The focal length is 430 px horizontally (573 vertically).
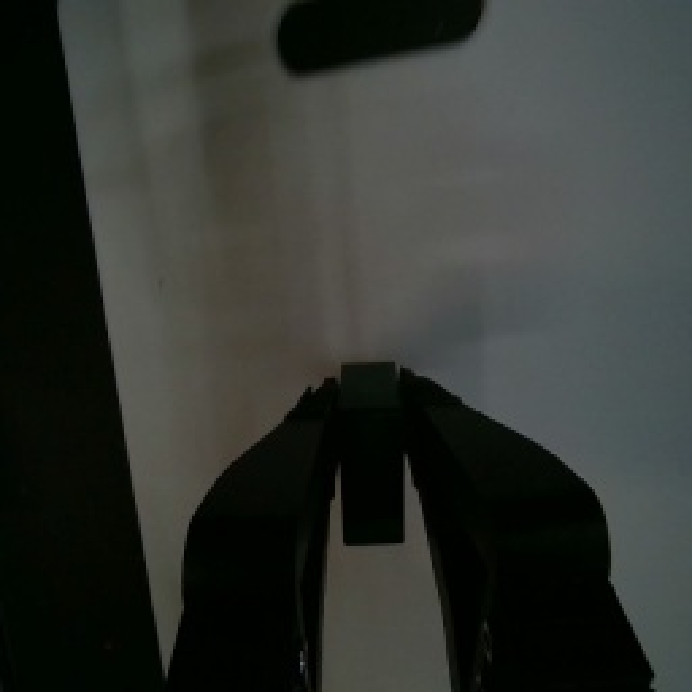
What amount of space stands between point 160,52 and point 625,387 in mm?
221

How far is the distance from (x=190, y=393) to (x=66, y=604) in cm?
11.9

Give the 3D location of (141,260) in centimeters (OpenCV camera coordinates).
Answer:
(-9.4, -2.8, 19.2)

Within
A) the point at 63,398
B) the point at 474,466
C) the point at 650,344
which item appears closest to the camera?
the point at 474,466

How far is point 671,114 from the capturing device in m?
0.16

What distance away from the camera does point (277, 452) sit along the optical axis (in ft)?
0.31

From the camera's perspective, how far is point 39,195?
195 millimetres

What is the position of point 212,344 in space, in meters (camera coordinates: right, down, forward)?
(-0.061, 0.000, 0.192)

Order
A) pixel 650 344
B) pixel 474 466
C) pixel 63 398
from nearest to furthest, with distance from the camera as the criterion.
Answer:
pixel 474 466, pixel 650 344, pixel 63 398

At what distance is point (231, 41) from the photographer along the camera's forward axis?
0.577ft

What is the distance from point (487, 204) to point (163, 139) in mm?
140

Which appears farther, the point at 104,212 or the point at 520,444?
the point at 104,212

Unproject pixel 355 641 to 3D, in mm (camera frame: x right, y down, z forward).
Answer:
(3, 106, 200)

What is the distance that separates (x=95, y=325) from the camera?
0.20m

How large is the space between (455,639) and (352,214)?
0.12m

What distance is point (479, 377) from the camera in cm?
17.8

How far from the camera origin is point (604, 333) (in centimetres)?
17.0

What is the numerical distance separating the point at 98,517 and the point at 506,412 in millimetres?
199

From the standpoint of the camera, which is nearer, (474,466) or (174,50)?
(474,466)

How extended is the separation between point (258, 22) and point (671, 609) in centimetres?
25.6

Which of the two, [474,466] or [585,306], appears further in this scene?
[585,306]

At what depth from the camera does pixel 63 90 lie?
18.7 cm

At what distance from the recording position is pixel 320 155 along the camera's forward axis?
0.18 metres
